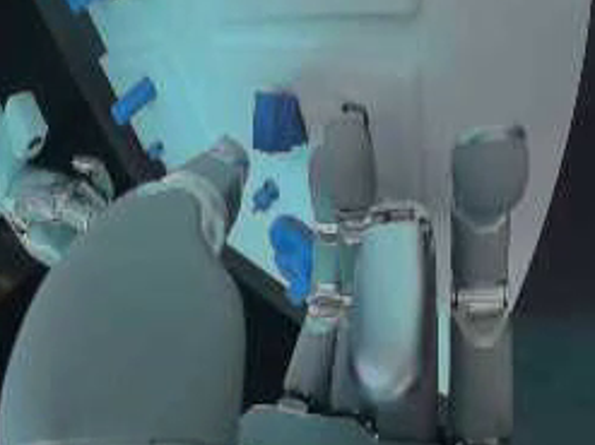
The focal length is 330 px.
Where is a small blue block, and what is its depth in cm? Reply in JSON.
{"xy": [280, 121], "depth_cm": 14.7}
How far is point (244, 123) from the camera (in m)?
0.202
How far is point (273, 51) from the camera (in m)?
0.147
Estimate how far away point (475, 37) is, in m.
0.081
